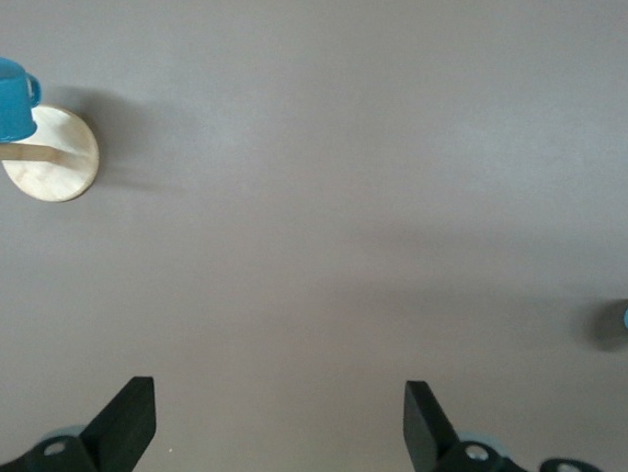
Checking: how far is the surface at x=607, y=428 from the surface at x=7, y=417 (mm)? No need to be exact.
941mm
What's the camera's distance to the surface at x=443, y=228 (mm)? No need to be exact.
616mm
Which has the larger depth value, the surface at x=12, y=123 or the surface at x=579, y=31?
the surface at x=579, y=31
What depth would a depth sensor at the camera report for the surface at x=545, y=57 (mm)? No need to be exact.
585mm
